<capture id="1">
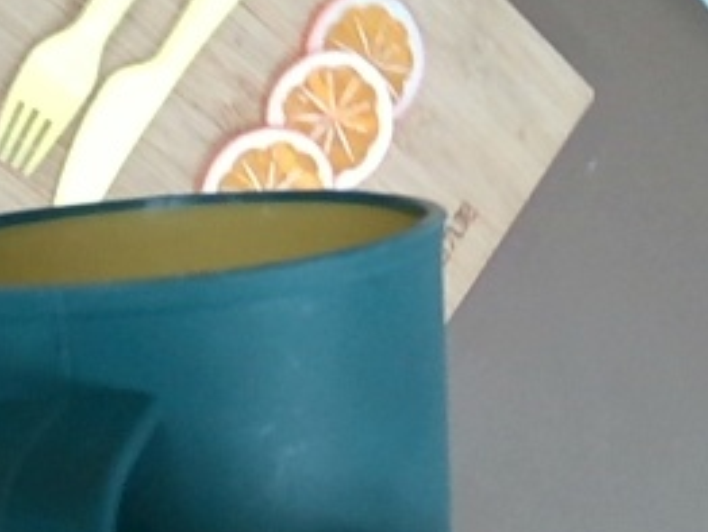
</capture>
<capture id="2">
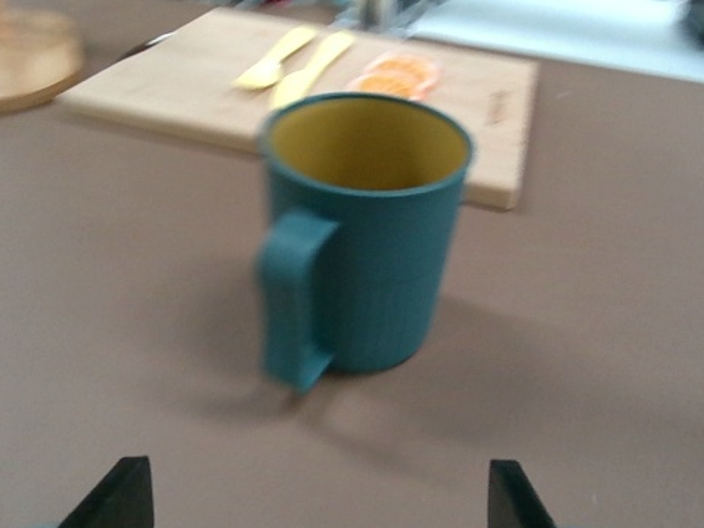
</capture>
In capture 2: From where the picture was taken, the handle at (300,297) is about 20 cm away.
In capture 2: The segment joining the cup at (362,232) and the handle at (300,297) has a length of 3 cm.
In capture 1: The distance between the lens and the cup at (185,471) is 11 cm.
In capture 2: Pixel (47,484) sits 20 cm from the camera.
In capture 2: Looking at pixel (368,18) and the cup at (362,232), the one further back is pixel (368,18).
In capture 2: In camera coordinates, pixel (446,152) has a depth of 24 cm.
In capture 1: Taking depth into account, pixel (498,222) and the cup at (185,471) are 39 cm apart.
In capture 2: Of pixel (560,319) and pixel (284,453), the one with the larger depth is pixel (560,319).
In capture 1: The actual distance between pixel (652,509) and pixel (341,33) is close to 32 cm.
